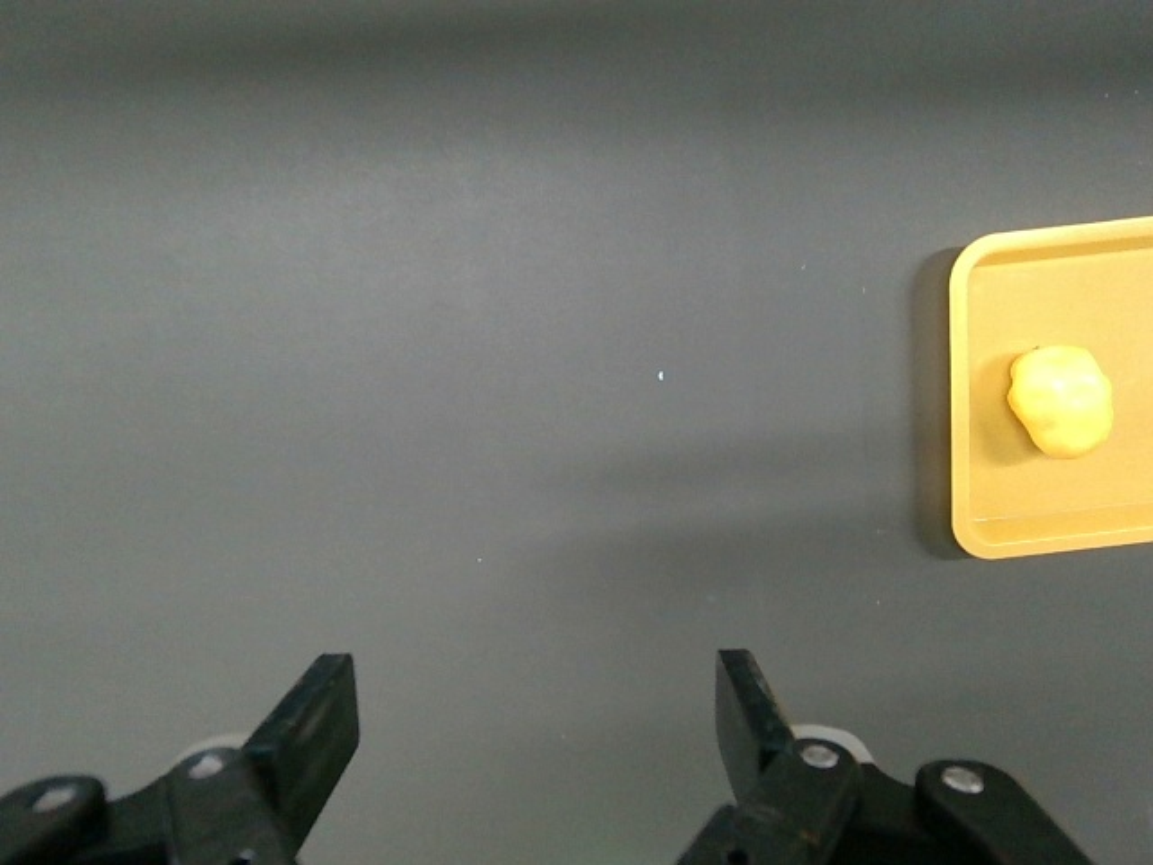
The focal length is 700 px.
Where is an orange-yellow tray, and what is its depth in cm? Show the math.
Location: (1074, 283)
Edges: (1051, 229), (1051, 552)
Size in pixels = 552 − 229 = 323 px
Physical size ≈ 26.4 cm
Distance = focal length × physical size / size in pixels = 700 × 26.4 / 323 = 57.2 cm
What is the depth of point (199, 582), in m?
0.596
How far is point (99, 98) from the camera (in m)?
0.532
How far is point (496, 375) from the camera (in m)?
0.573
